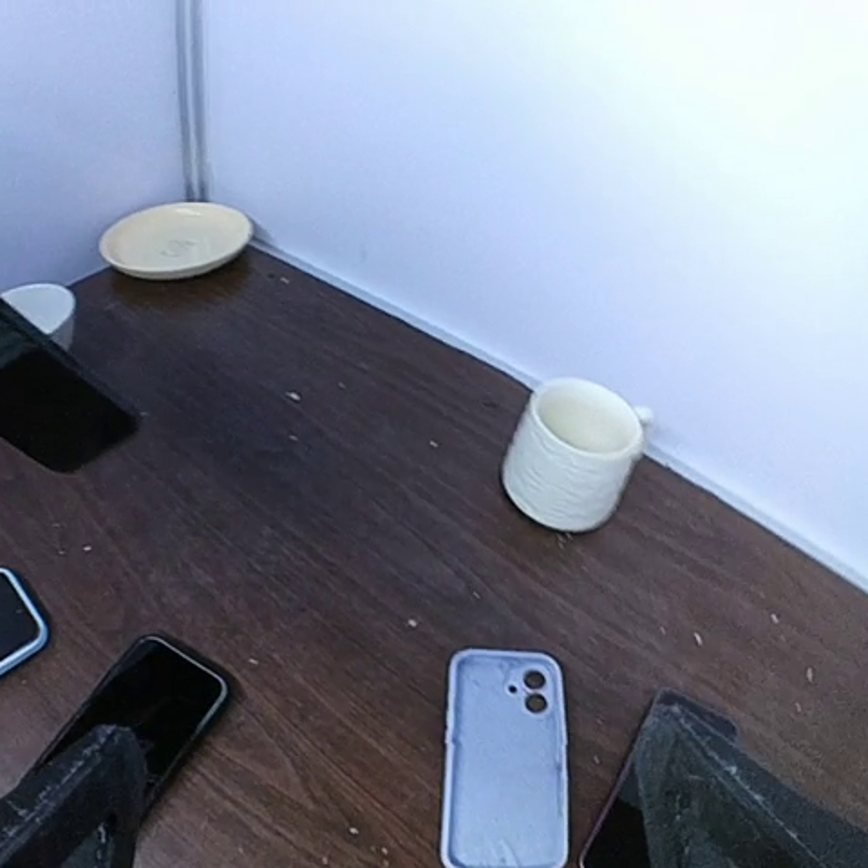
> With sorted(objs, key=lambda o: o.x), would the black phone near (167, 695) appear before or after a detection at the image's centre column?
before
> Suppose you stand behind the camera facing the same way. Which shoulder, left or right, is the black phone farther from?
right
